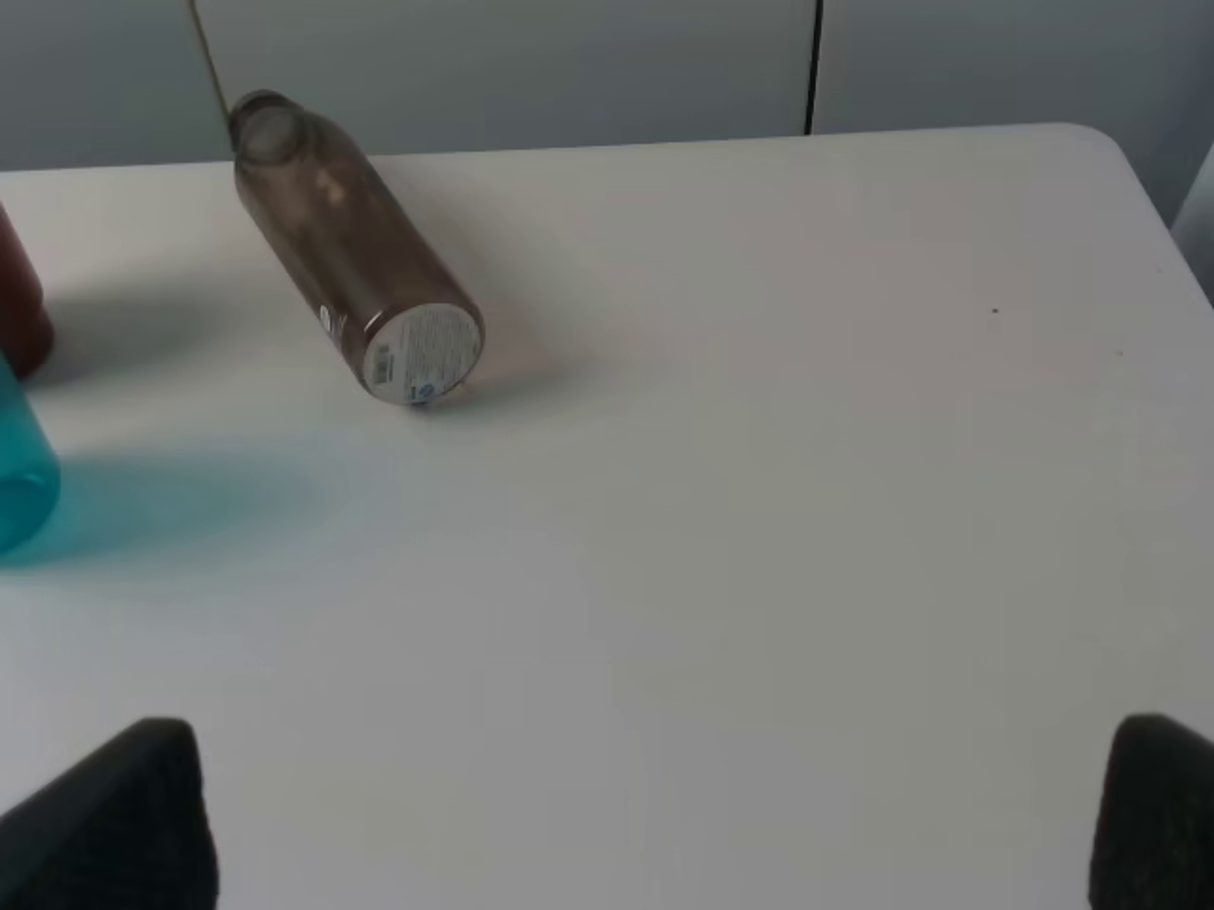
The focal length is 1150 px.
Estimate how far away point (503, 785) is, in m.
0.397
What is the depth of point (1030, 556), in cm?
46.1
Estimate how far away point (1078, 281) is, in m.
0.571
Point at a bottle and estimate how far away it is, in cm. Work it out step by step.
Pixel: (386, 298)
Edge pixels: (295, 282), (399, 205)
Apparent size = sqrt((399 - 295)^2 + (282 - 205)^2) = 129 px
Real size ≈ 5.7 cm
Depth = focal length * real size / apparent size = 1150 * 5.7 / 129 = 50.8 cm
